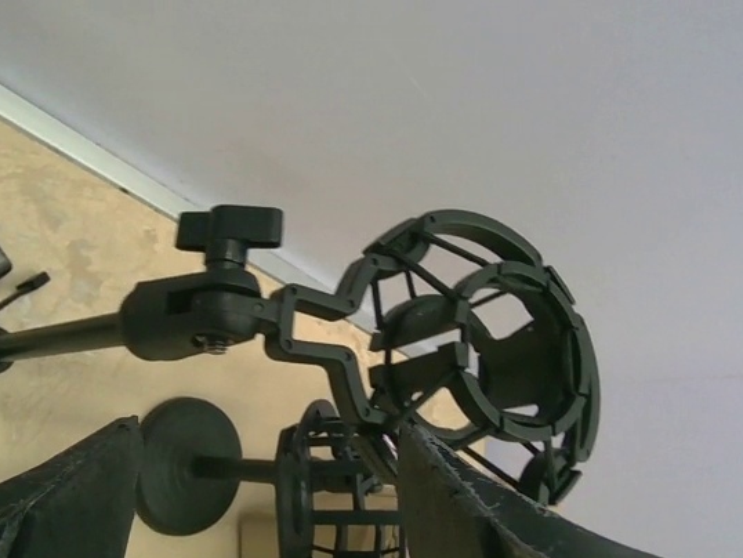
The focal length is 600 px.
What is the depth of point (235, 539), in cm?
51.8
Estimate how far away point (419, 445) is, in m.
0.12
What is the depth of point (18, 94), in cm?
41.4
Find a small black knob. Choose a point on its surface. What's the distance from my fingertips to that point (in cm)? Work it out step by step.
Where the fingertips would meet: pixel (270, 434), depth ~ 14.8 cm
Small black knob: pixel (234, 228), depth ~ 14.4 cm
Forward = object depth - fingertip depth = 14.4 - 14.8 = -0.4 cm
Right of the fingertips ~ -0.9 cm
Down from the fingertips ~ -5.0 cm
Distance = sqrt(forward**2 + right**2 + down**2) = sqrt((-0.4)**2 + (-0.9)**2 + (-5.0)**2) = 5.1 cm
